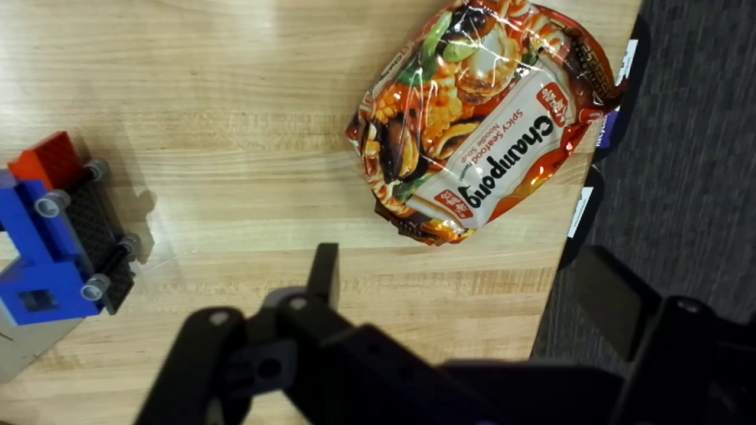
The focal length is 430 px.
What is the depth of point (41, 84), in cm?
24.7
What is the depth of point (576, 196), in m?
0.348
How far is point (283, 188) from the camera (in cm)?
30.1
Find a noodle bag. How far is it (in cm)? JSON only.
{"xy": [478, 118], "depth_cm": 25.7}
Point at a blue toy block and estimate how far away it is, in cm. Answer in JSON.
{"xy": [47, 254], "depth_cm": 24.0}
